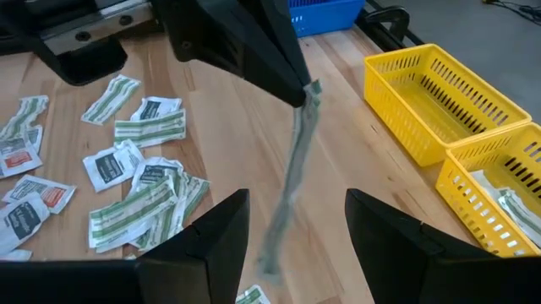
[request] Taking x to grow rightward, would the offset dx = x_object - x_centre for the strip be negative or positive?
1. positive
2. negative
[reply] 2. negative
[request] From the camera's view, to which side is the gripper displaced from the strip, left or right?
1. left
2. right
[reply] 2. right
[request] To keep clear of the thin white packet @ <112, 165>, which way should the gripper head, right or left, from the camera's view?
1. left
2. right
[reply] 2. right
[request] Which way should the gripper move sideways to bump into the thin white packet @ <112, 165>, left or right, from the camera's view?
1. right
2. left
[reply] 2. left
